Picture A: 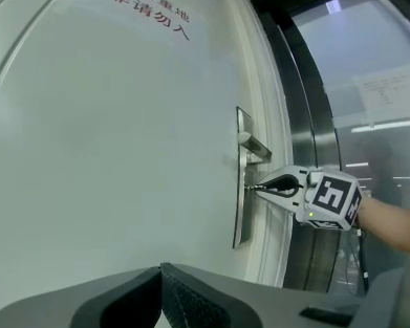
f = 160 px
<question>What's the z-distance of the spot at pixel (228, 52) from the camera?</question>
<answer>45.2 cm</answer>
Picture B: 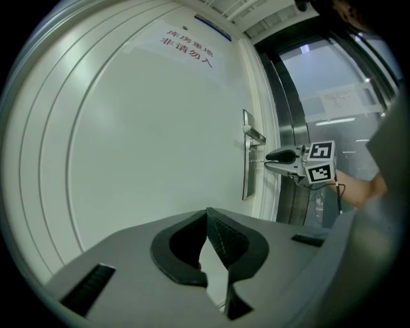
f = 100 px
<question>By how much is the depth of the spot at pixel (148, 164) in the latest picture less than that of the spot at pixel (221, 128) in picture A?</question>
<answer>19.0 cm</answer>
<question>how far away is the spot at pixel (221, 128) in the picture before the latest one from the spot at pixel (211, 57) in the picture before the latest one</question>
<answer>19.3 cm</answer>
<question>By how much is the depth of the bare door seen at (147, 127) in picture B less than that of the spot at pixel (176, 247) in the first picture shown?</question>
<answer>6.2 cm</answer>
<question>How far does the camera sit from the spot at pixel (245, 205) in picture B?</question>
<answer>31.9 cm</answer>
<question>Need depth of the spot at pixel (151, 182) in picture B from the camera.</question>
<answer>15.4 cm</answer>
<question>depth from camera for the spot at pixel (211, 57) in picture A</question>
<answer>37.3 cm</answer>
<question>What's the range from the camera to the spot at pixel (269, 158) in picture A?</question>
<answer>34.9 cm</answer>
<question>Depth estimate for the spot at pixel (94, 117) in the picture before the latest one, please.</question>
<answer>15.6 cm</answer>
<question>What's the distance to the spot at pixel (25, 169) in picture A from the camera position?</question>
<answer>9.2 cm</answer>
